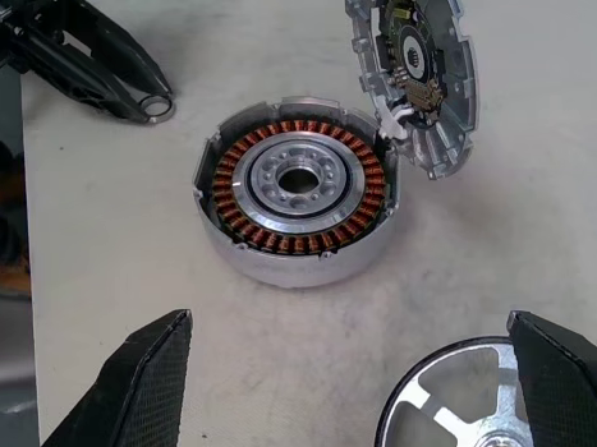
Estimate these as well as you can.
Of the surface at (x=196, y=110) and the surface at (x=288, y=230), the one in front from the camera's view is the surface at (x=288, y=230).
The depth of the surface at (x=368, y=206) is 214 millimetres.
Measured in 3D, the distance from the surface at (x=201, y=275) to the surface at (x=436, y=127) is 117 millimetres.
